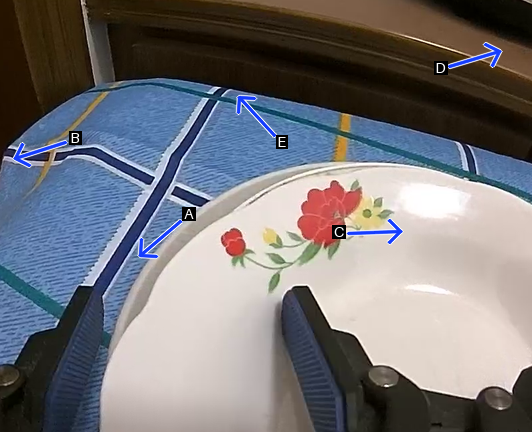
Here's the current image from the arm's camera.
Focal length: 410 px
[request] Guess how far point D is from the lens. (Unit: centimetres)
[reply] 25.2 cm
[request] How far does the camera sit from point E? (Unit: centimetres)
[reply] 24.5 cm
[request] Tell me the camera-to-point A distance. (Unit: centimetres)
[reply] 16.2 cm
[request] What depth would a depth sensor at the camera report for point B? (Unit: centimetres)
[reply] 21.5 cm
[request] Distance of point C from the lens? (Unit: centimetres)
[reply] 14.8 cm
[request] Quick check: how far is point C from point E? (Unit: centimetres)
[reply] 14.1 cm
